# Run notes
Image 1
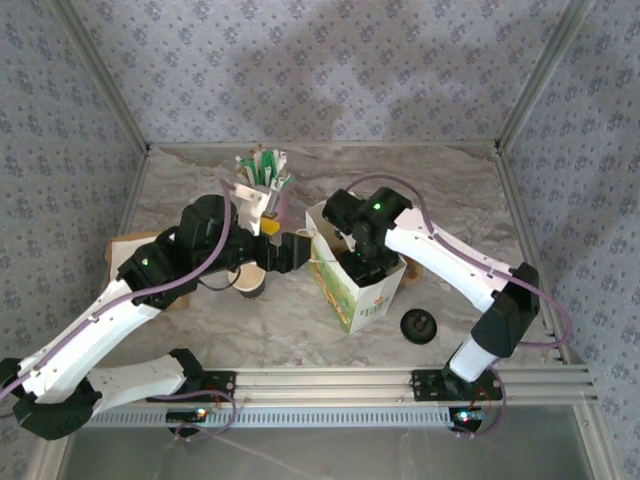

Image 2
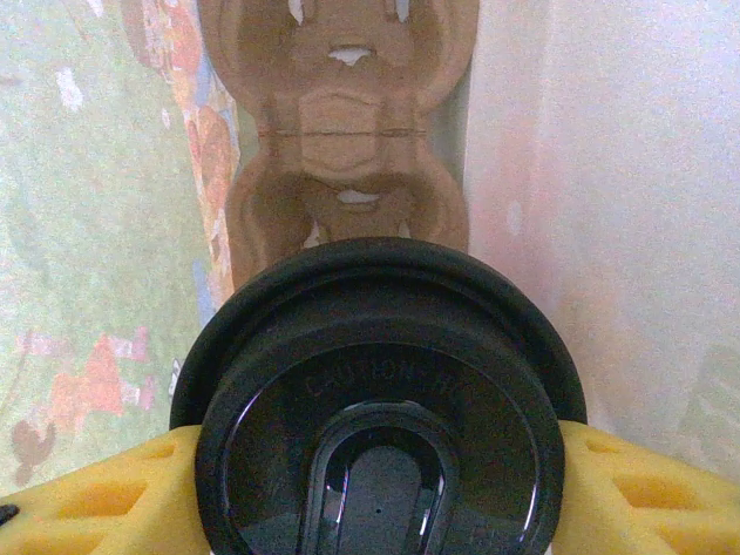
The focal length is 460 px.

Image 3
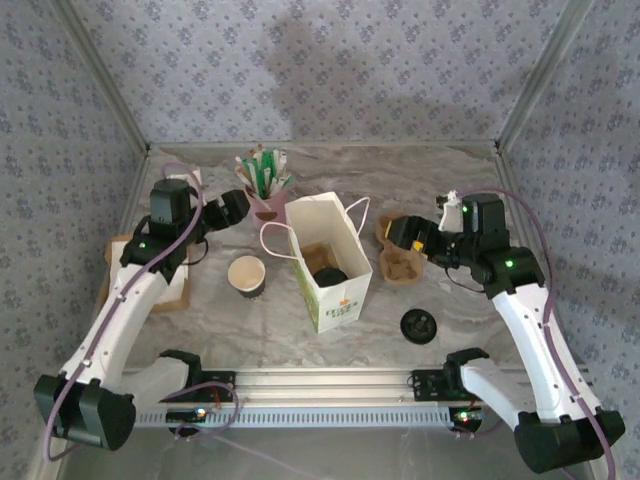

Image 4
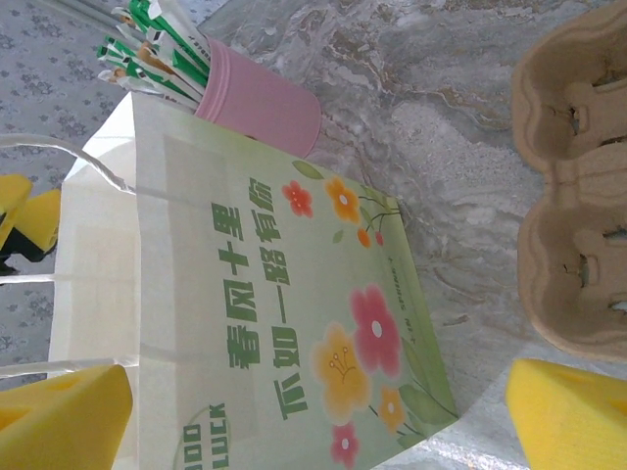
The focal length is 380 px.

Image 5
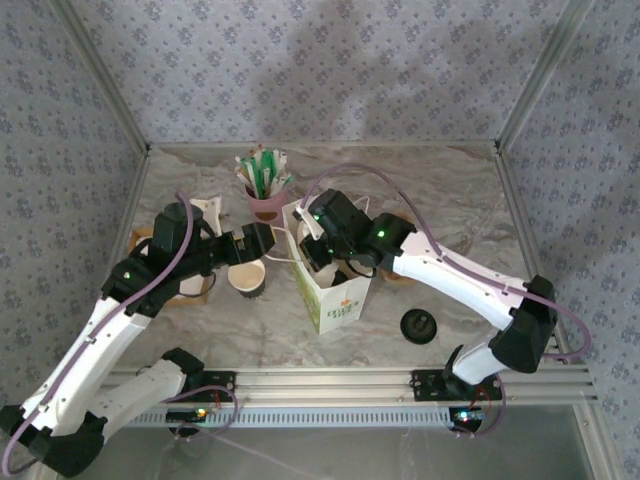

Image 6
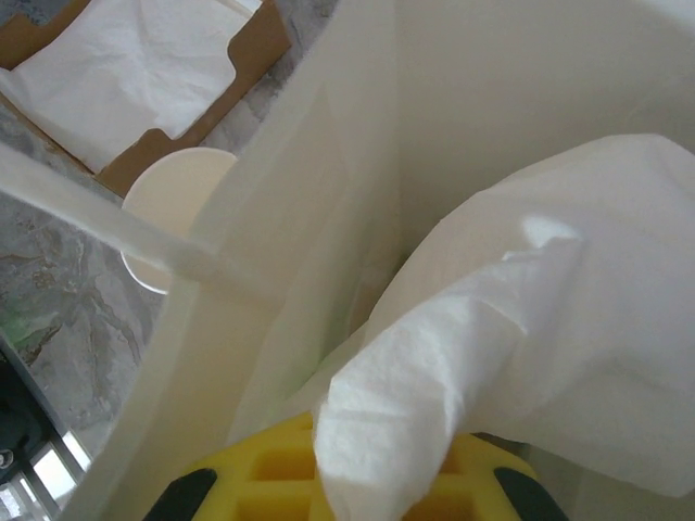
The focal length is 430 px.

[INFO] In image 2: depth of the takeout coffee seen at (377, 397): 8 cm
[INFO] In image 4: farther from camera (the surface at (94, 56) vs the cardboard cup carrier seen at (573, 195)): the surface at (94, 56)
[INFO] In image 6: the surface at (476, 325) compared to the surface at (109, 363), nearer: the surface at (476, 325)
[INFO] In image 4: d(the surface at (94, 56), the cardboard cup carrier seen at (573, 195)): 88 cm
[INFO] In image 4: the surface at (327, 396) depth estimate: 21 cm
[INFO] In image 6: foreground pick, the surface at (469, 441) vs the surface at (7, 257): the surface at (469, 441)
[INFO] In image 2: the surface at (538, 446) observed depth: 8 cm
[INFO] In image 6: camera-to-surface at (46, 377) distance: 35 cm
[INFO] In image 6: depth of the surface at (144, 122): 37 cm
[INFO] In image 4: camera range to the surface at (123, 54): 37 cm
